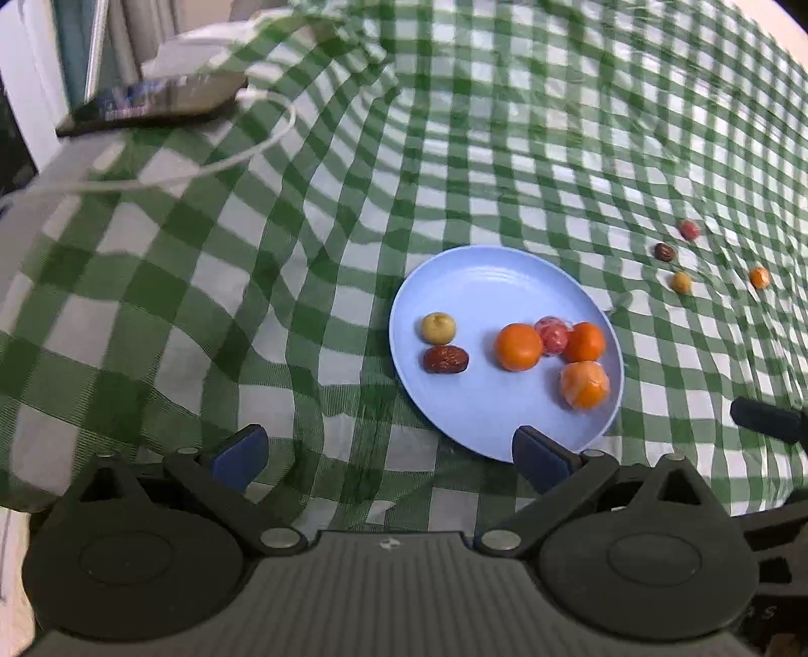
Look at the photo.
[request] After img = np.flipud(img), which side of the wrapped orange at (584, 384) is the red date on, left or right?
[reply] Left
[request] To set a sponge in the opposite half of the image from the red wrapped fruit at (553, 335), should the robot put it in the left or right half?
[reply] Left
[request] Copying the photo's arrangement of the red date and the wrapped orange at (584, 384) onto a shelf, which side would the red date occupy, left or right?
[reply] Left
